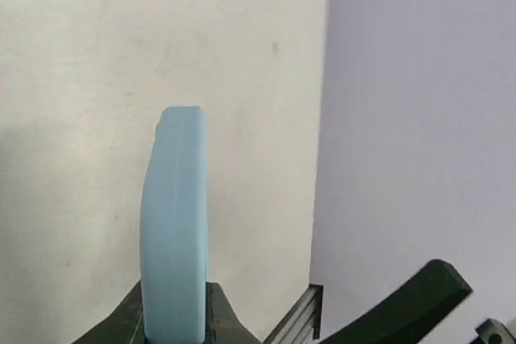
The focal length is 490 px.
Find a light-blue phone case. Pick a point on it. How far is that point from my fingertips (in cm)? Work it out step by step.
Where the fingertips would meet: pixel (183, 290), depth ≈ 14.9 cm
Light-blue phone case: pixel (174, 217), depth ≈ 9.3 cm
Forward = object depth - fingertip depth = 9.3 - 14.9 = -5.6 cm
Right of the fingertips ≈ 0.0 cm
Down from the fingertips ≈ -2.0 cm
Straight-line distance = sqrt(forward^2 + right^2 + down^2) = sqrt((-5.6)^2 + 0.0^2 + (-2.0)^2) = 5.9 cm
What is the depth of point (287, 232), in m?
0.578
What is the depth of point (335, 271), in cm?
74.2
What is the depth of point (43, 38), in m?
0.215
